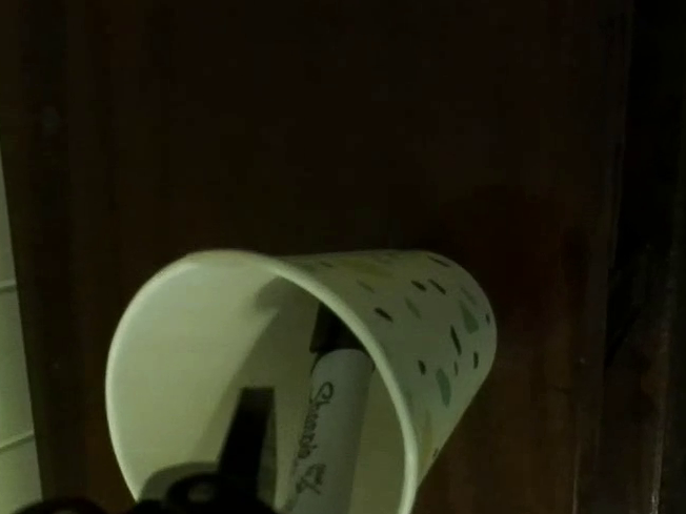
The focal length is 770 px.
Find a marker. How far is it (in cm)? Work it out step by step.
Pixel: (329, 427)
Edges: (305, 415), (361, 425)
Apparent span = √((361 - 305)² + (425 - 415)²) = 57 px
Real span ≈ 1.6 cm
Depth = focal length · real span / apparent span = 770 · 1.6 / 57 = 21.6 cm
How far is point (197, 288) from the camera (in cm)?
21.6
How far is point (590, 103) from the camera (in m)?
0.244
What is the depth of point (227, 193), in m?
0.324
